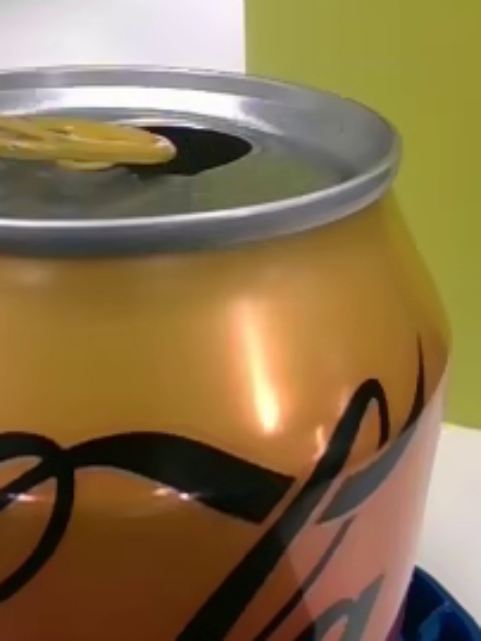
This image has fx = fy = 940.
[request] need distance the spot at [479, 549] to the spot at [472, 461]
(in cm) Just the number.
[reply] 2.9
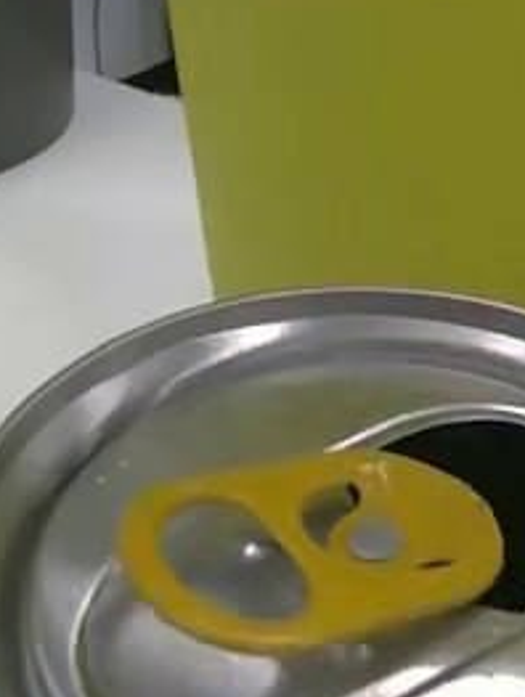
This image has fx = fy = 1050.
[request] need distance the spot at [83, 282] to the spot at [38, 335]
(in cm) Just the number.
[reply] 3.3
